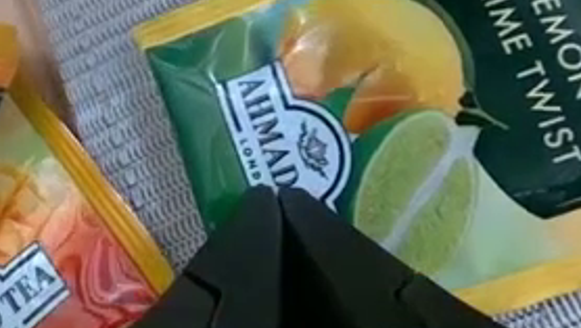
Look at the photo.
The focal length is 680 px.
- nearer the camera, the spot at pixel (224, 230) or the spot at pixel (544, 143): the spot at pixel (224, 230)
- est. distance the spot at pixel (224, 230) to the spot at pixel (502, 186): 45 millimetres
- distance camera to the spot at pixel (502, 186): 108 millimetres
- camera depth of the spot at pixel (494, 126): 109 millimetres
- lens-to-spot at pixel (101, 191) distance: 120 millimetres
- the spot at pixel (540, 241) observed depth: 106 millimetres
- camera range to the spot at pixel (554, 141): 108 millimetres
